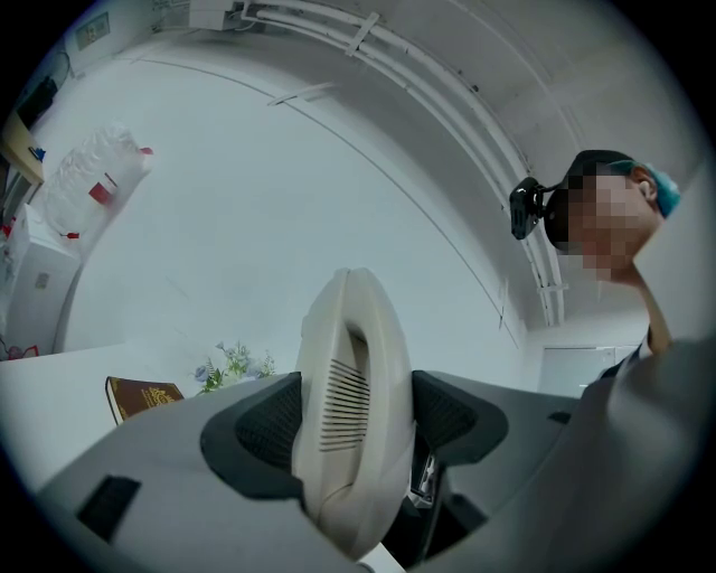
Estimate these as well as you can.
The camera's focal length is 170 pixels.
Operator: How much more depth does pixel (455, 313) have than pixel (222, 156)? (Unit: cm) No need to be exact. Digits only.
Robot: 41
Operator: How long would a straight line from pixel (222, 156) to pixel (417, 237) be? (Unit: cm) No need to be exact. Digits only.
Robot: 105
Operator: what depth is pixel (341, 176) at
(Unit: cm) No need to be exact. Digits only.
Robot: 75
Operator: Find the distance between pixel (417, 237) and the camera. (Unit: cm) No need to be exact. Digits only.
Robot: 88
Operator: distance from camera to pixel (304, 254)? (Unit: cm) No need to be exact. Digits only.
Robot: 61
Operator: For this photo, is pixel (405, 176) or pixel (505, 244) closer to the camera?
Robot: pixel (405, 176)
